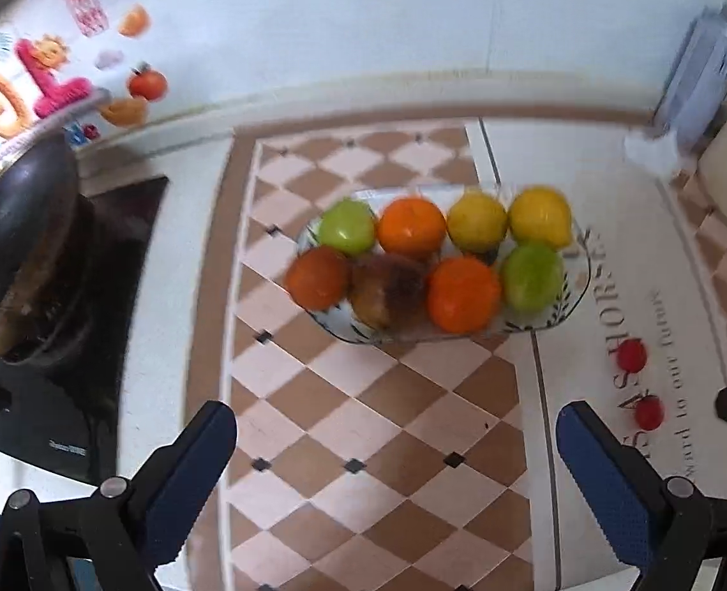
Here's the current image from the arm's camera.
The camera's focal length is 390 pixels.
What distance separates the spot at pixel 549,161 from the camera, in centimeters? 41 cm
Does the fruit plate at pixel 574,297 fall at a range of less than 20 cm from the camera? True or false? False
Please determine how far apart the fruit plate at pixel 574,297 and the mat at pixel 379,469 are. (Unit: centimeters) 22 cm
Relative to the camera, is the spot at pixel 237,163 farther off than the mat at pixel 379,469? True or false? True
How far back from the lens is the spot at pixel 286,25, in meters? 0.36 m
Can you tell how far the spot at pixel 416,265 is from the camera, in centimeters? 30 cm
